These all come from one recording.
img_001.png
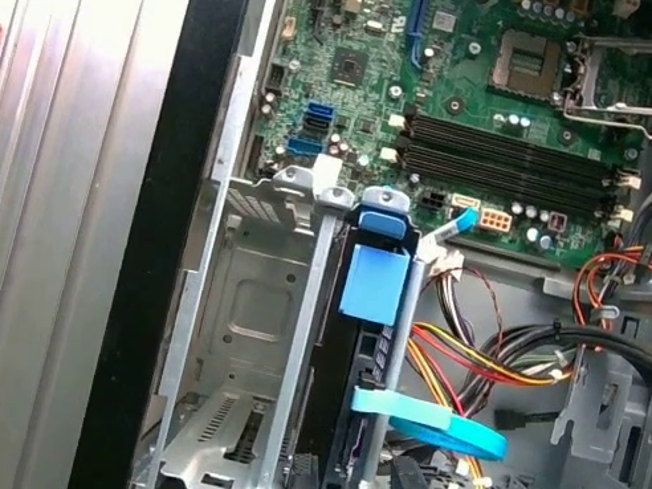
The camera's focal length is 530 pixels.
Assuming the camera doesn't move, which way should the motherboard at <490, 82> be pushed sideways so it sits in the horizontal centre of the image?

left

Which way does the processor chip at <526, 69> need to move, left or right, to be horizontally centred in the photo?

left

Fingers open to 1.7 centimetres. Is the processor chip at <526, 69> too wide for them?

yes

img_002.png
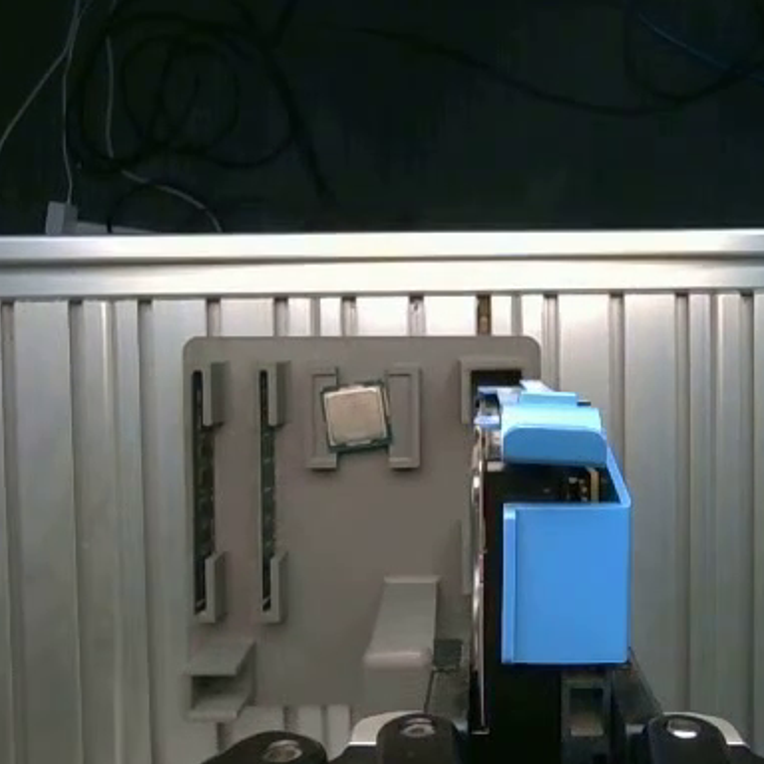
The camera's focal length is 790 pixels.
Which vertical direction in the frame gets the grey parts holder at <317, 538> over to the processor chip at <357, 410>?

up

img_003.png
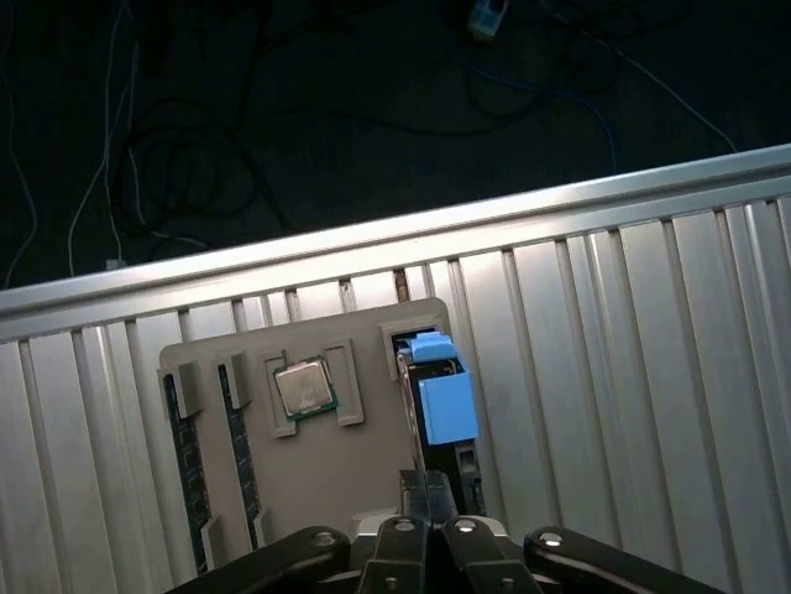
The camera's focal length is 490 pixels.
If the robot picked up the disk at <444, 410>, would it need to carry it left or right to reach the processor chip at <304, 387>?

left

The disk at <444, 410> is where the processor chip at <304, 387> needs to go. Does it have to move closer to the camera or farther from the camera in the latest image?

closer

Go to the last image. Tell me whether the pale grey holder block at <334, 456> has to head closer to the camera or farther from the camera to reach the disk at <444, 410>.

closer

